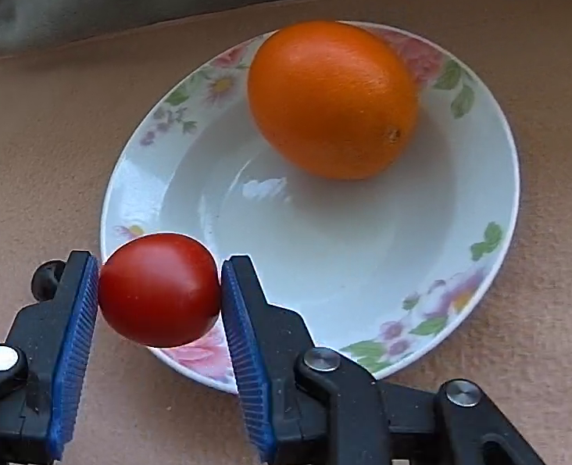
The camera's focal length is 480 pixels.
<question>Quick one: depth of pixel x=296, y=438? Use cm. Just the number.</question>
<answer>7.5</answer>
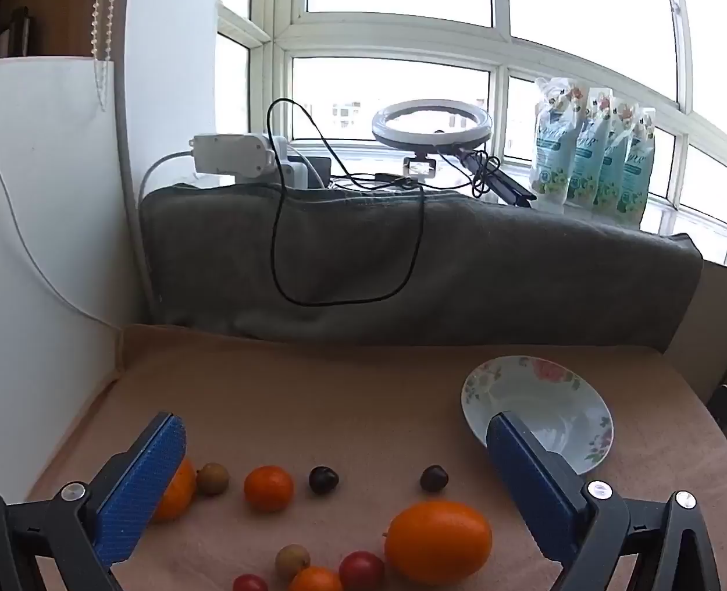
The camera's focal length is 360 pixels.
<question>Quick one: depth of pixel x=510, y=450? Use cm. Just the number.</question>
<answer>9.0</answer>
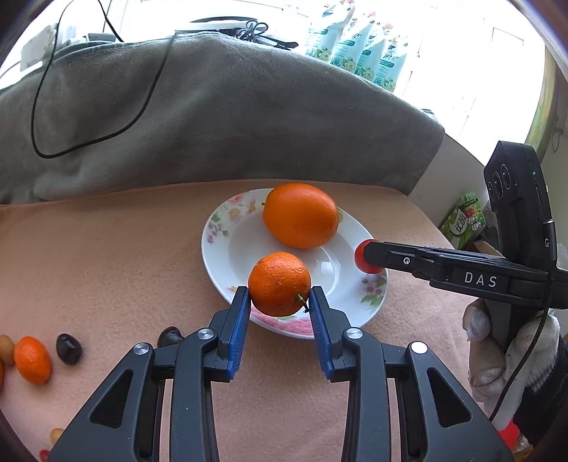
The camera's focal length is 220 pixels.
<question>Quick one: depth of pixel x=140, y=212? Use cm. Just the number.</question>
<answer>21.2</answer>
